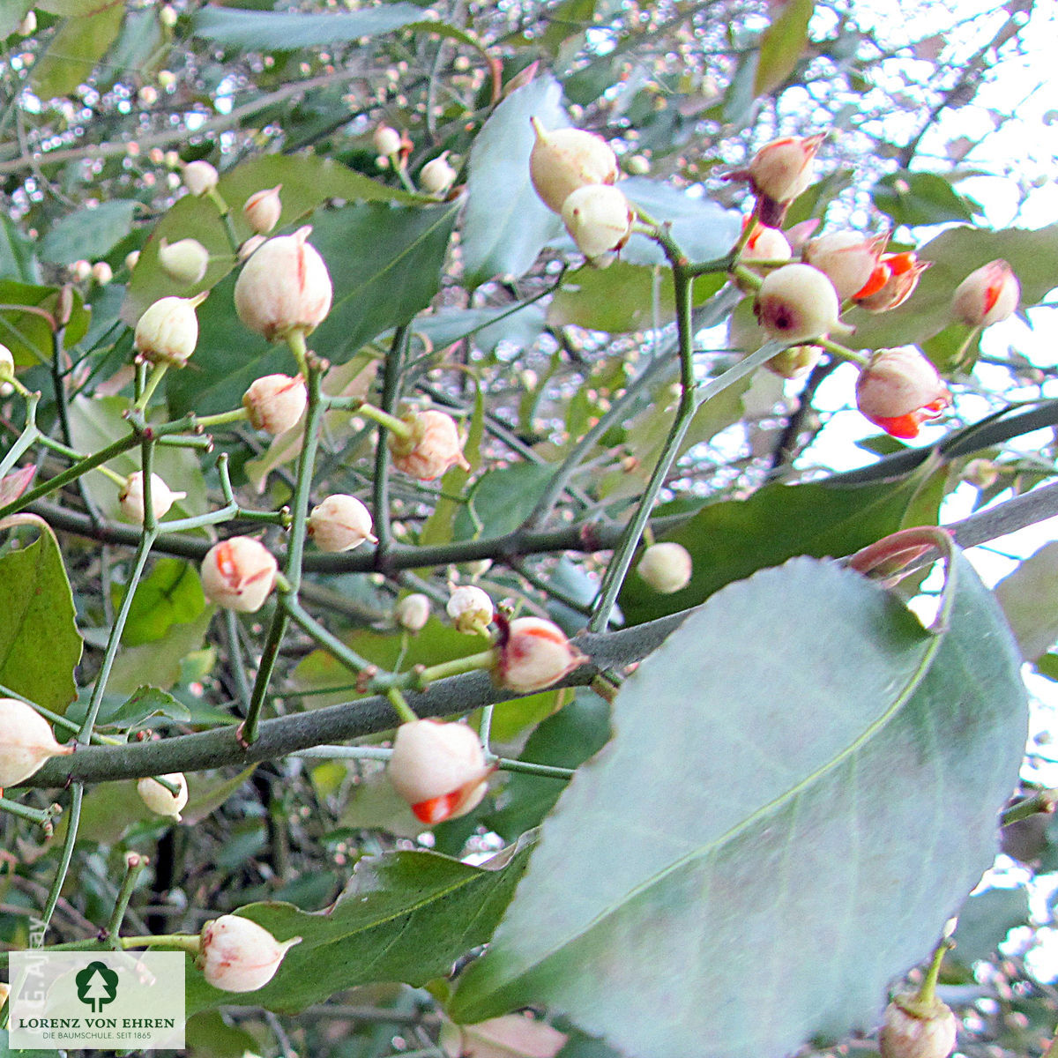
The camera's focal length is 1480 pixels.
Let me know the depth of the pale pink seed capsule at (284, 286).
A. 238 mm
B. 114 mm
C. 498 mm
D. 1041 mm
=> B
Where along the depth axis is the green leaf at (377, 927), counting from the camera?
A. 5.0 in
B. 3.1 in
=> A
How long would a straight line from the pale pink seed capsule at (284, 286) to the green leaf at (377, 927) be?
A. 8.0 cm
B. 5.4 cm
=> B
